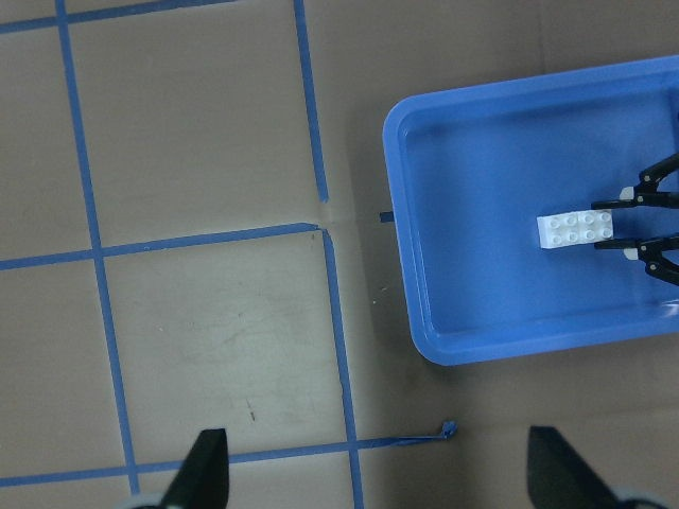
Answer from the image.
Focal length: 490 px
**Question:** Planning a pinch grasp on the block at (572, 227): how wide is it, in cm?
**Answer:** Approximately 3.3 centimetres

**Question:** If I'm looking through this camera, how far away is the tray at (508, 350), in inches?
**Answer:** Approximately 19.1 inches

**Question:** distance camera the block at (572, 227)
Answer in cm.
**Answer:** Approximately 48.4 centimetres

